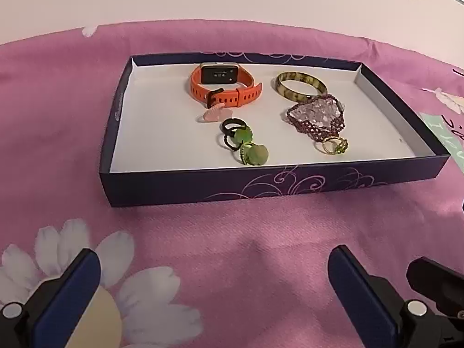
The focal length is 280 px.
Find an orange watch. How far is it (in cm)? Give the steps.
Position in the image: (207, 72)
Endpoints: (190, 85), (261, 85)
Size in pixels = 261 − 190 = 71 px
Actual size ≈ 7.2 cm
Distance from the camera = focal length × actual size / size in pixels = 280 × 7.2 / 71 = 28.4 cm
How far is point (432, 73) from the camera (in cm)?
41.0
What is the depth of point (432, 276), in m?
0.094
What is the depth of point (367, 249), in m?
0.168
